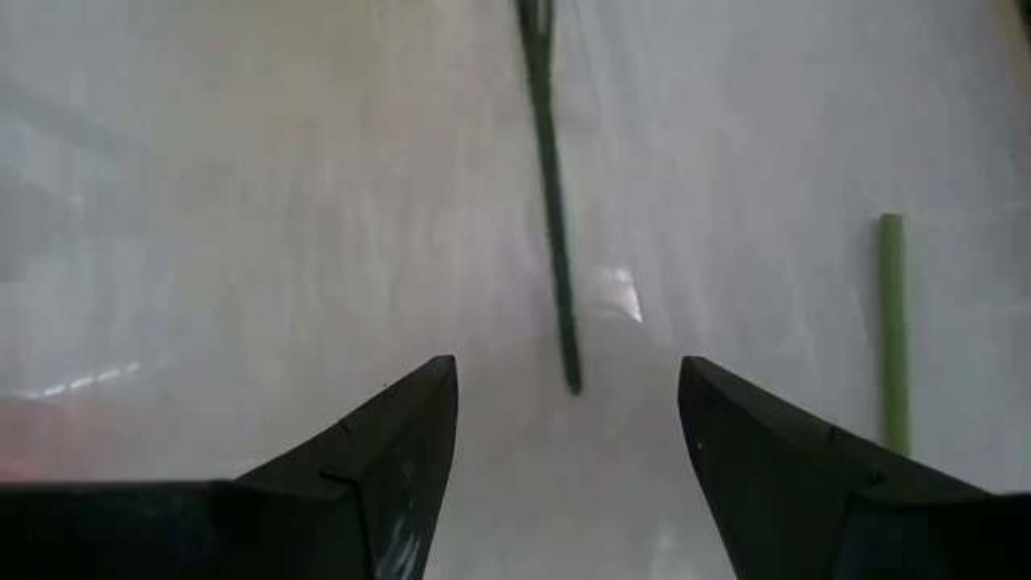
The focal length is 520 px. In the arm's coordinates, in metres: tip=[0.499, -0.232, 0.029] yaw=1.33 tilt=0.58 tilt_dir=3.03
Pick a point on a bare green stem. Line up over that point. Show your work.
Bare green stem: at (551, 194)
Where the gripper would land: (571, 386)
Gap right in the image ~ -0.005 m
Gap up in the image ~ 0.052 m
Image right, in the arm's axes = (cos(yaw), sin(yaw)) = (cos(1.33), sin(1.33)) = (0.238, 0.971)
Image up, in the arm's axes = (-sin(yaw), cos(yaw)) = (-0.971, 0.238)
Move = gap right * image right + gap up * image up = -0.005 * (0.238, 0.971) + 0.052 * (-0.971, 0.238) = (-0.052, 0.008) m
New position = tip + move = (0.499, -0.232) + (-0.052, 0.008) = (0.447, -0.224) m
Length of the move = sqrt((-0.052)**2 + 0.008**2) = 0.053 m
Lined up before moving (within 0.02 m)? 0.053 >= 0.02, so no
